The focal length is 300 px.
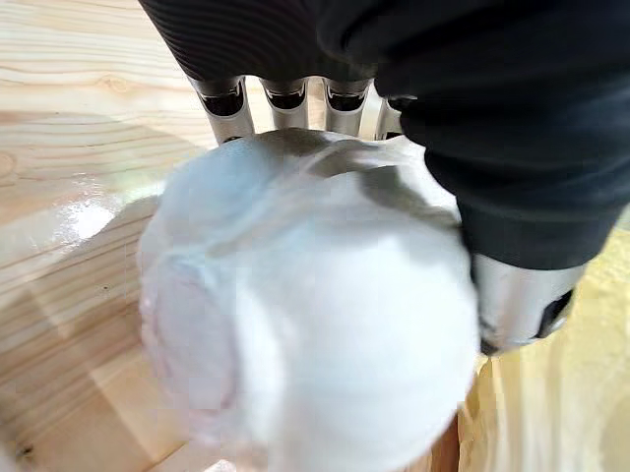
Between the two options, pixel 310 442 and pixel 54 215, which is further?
pixel 54 215

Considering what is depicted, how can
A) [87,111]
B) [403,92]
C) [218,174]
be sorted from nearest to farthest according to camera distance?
[403,92] → [218,174] → [87,111]

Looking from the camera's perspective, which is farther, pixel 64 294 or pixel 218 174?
pixel 64 294

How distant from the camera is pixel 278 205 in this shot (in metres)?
0.08

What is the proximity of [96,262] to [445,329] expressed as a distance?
0.18 metres

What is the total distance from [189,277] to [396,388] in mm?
53

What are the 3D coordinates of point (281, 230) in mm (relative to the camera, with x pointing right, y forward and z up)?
(-10, 71, 3)

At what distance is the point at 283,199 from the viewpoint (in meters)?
0.08

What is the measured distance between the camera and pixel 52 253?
5.88 inches

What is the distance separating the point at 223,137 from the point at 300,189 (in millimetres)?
71

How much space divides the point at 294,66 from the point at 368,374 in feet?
0.27

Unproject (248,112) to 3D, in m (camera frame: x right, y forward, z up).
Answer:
(-0.032, 0.126, 0.056)

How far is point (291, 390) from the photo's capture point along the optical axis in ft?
0.22

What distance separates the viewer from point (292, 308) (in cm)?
6.6

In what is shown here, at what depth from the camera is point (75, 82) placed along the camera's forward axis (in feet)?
0.60

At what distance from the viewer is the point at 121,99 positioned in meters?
0.20

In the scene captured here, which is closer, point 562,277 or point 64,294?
point 562,277

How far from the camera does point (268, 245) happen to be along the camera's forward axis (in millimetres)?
70

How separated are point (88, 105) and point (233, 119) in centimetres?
12.9

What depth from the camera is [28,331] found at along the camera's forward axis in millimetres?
135

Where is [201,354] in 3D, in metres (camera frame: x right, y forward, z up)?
(-0.030, 0.073, -0.027)

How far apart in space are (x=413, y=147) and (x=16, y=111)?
0.680 ft

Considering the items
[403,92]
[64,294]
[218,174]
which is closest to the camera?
[403,92]
